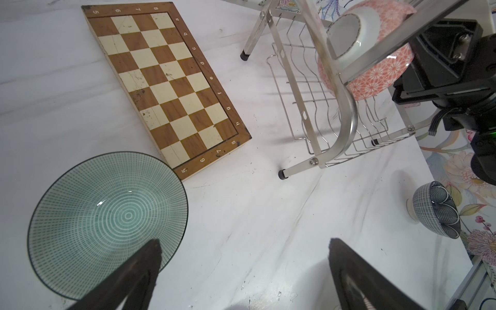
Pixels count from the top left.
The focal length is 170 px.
In the image, to move the mint green bowl @ x=116, y=203 to the chessboard @ x=193, y=124, is the direction down or up?
=> Up
Determine whether the chessboard @ x=193, y=124 must be displaced right or left in the image frame to align with the gripper.
=> Right
Tell me which way the mint green bowl @ x=116, y=203 should move sideways to be centred in the frame.
=> Right
